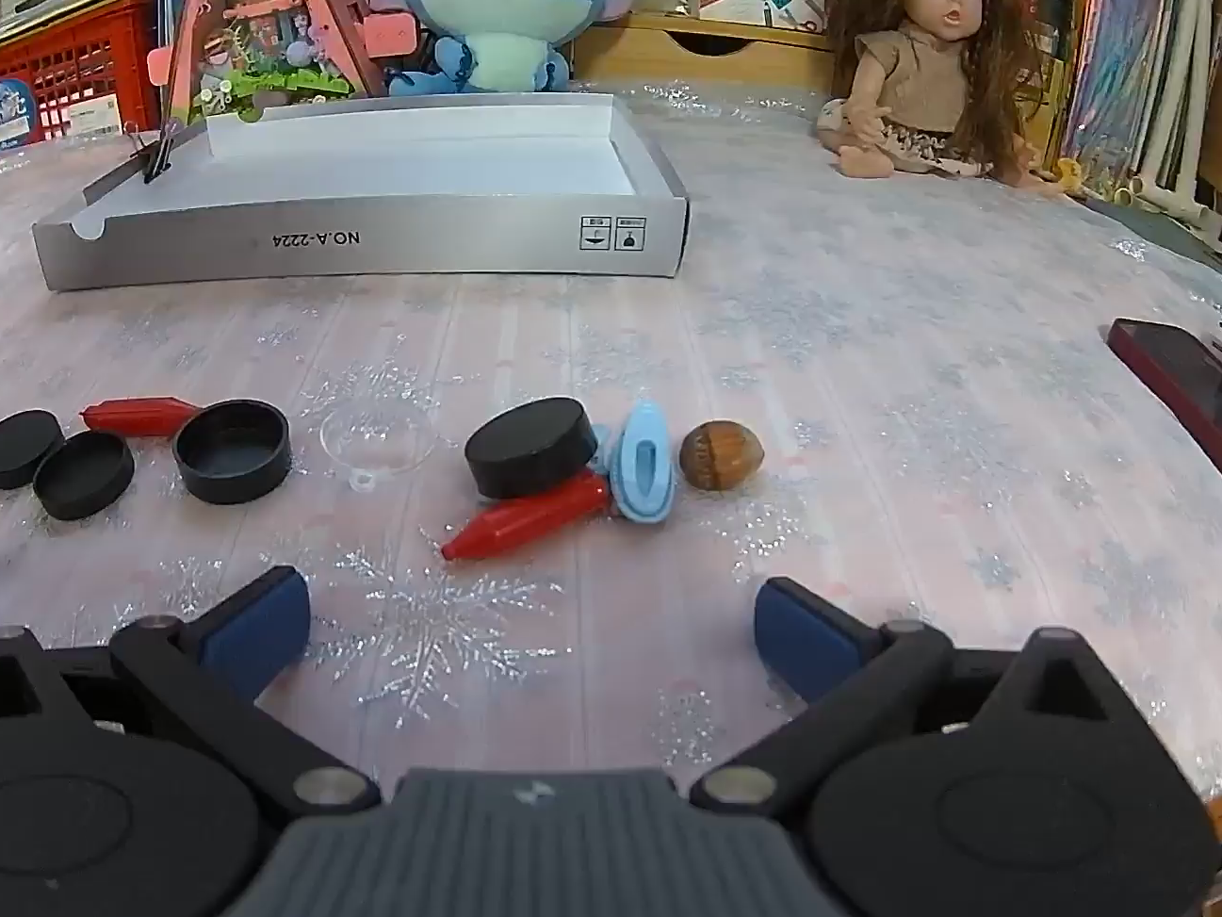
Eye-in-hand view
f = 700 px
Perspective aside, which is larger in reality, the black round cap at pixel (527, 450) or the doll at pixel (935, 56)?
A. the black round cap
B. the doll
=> B. the doll
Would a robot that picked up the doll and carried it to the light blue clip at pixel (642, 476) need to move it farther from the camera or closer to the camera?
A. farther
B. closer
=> B. closer
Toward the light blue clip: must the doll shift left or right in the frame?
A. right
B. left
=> B. left
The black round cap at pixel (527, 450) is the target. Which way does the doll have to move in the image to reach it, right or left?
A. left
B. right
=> A. left
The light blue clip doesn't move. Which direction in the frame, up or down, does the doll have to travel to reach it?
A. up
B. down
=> B. down
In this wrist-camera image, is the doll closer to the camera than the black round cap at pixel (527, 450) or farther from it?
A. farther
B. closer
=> A. farther
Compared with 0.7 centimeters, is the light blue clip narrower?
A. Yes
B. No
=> B. No
